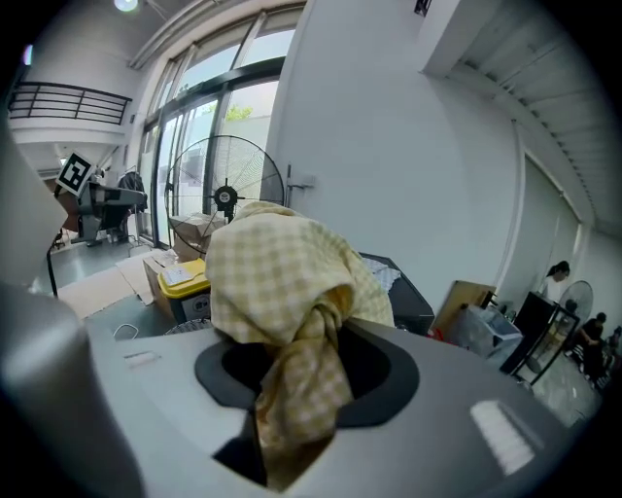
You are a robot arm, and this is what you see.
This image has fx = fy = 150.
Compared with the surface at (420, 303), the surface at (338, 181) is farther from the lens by 59 cm.
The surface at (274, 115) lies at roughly 90 cm from the camera.
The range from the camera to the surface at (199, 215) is 139 cm.
